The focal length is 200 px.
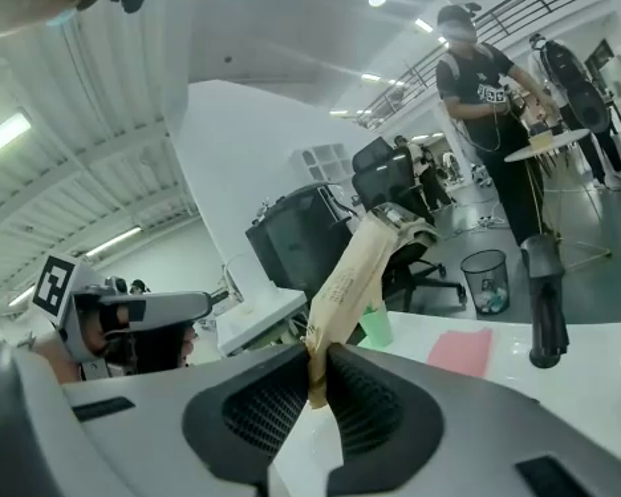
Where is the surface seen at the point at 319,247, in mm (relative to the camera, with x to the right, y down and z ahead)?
(59, -5, 1366)

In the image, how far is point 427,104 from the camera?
12.375 feet

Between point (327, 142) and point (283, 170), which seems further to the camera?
point (327, 142)

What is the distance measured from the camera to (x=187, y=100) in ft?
4.835

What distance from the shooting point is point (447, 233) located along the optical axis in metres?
2.141

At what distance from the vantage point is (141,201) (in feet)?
9.756

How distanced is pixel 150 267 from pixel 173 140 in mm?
3303

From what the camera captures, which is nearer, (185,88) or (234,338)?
(234,338)

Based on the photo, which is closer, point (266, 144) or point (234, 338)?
point (234, 338)

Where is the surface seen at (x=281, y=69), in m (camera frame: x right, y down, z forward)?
(-0.884, -5.048, 4.516)

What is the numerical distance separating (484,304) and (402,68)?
6582 mm

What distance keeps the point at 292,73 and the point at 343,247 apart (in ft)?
20.529

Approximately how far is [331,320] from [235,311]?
1476 millimetres

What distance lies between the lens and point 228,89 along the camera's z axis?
253.1cm

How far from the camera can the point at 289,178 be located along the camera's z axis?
2606 mm

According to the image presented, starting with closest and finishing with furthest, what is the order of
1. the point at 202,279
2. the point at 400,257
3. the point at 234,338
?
the point at 234,338 → the point at 400,257 → the point at 202,279

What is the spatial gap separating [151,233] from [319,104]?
239.85 inches

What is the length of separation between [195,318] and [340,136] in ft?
12.533

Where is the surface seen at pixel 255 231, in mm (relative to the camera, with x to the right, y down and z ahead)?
(-530, -158, 1893)

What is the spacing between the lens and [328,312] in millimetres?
110

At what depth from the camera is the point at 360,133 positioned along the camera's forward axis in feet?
11.877

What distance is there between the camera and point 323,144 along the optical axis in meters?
3.055

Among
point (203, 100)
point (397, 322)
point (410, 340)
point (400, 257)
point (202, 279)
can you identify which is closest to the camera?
point (410, 340)
